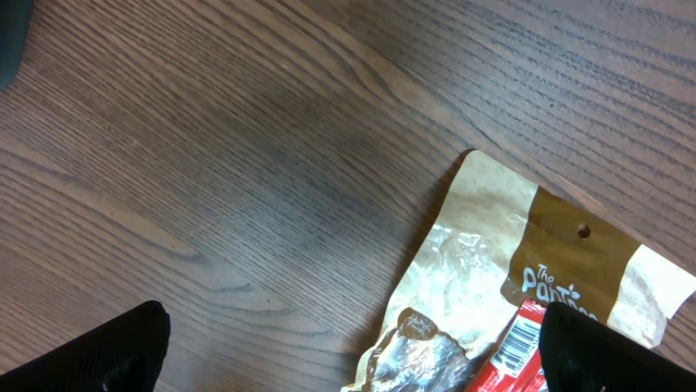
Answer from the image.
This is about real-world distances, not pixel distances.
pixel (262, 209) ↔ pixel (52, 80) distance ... 14.2 centimetres
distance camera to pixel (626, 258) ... 19.6 centimetres
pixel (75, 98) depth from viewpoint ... 20.5 centimetres
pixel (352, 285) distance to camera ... 22.5 centimetres
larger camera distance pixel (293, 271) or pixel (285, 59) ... pixel (293, 271)
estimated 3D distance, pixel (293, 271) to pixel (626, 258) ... 19.4 centimetres
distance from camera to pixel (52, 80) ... 20.3 centimetres
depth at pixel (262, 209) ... 21.5 centimetres
